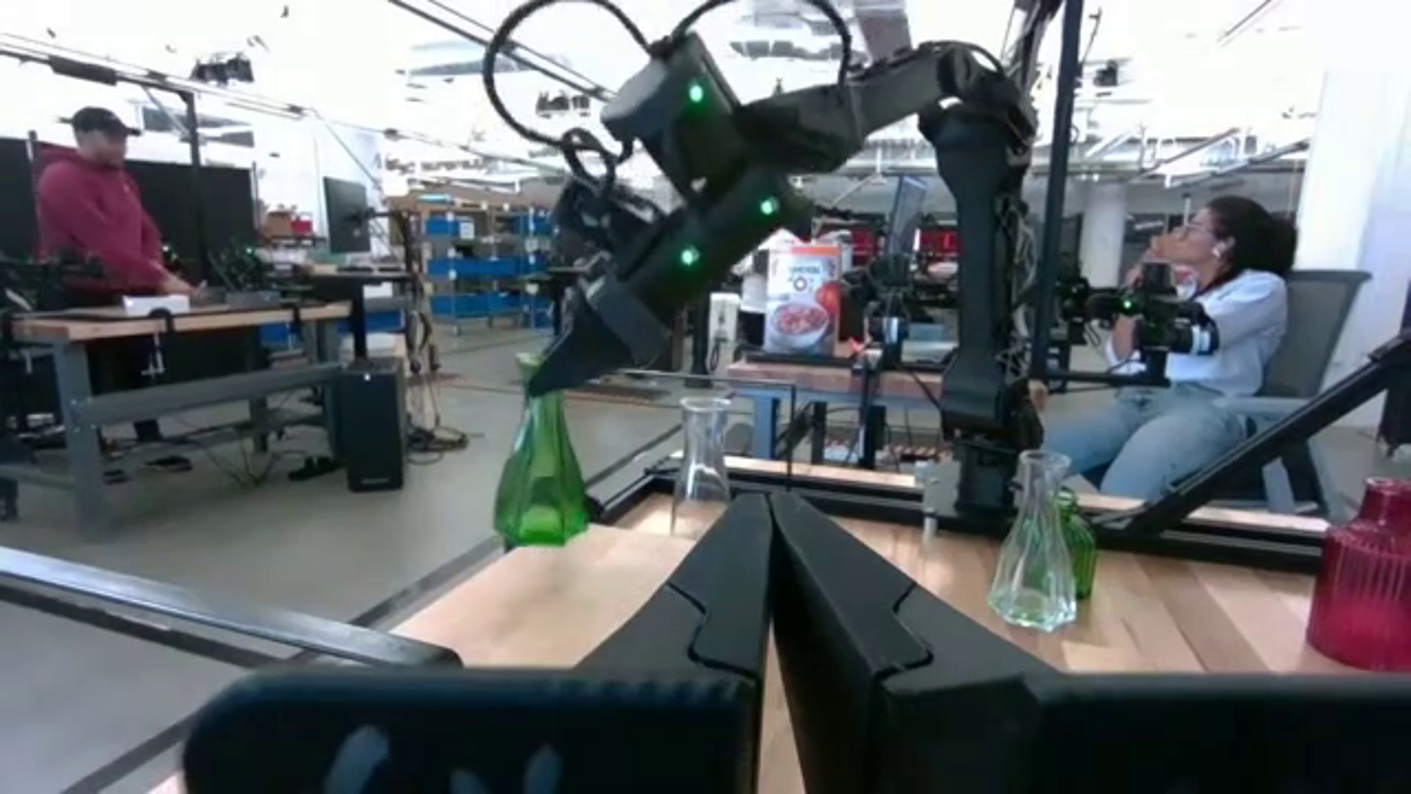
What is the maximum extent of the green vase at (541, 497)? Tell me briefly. The estimate for the length of the green vase at (541, 497) is 10.5 cm.
